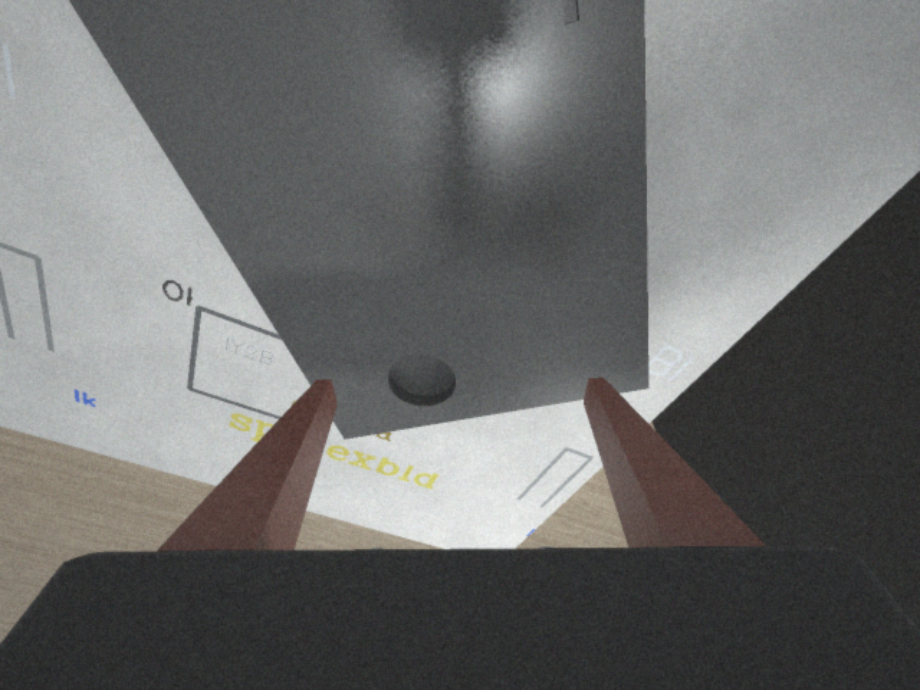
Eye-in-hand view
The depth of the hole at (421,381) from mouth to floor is 9 mm.
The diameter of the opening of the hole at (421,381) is 36 mm.
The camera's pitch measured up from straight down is 36 degrees.
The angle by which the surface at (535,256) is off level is 0 degrees.
